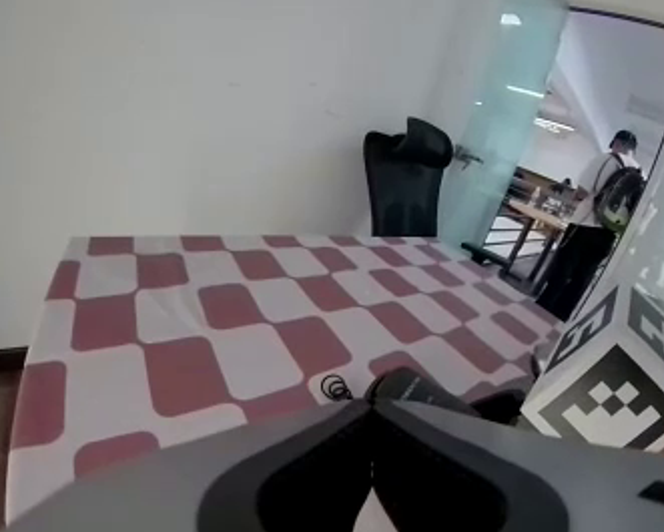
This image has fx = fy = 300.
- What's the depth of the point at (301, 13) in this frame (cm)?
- I'd say 78.4 cm.
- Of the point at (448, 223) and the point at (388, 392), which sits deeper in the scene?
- I think the point at (448, 223).
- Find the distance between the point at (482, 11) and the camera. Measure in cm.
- About 105.6 cm.
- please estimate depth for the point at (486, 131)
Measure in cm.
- About 149.0 cm.
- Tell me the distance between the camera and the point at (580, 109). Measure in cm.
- 203.9 cm or so.
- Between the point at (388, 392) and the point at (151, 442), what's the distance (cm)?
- Around 18.0 cm.
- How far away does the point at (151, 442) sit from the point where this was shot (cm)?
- It's roughly 19.5 cm from the lens.
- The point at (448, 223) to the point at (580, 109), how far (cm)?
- About 198.5 cm, straight-line.
